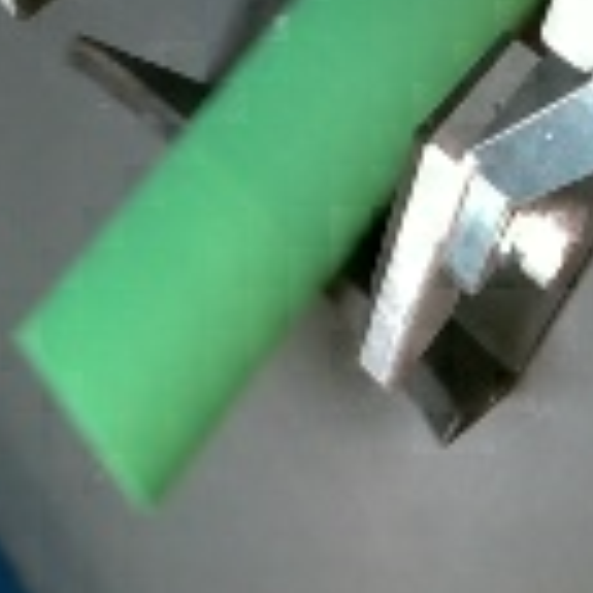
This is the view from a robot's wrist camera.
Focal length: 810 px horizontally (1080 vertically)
<question>how far the spot at x=131, y=146 from the spot at x=244, y=136
In centimeters, please.</question>
<answer>12.2 cm.</answer>
<question>Please determine how far apart the spot at x=544, y=580 and the spot at x=492, y=373 are. In centimeters, please.</question>
<answer>5.2 cm.</answer>
<question>Report the depth value at the spot at x=544, y=580. In centimeters, please.</question>
<answer>23.8 cm.</answer>
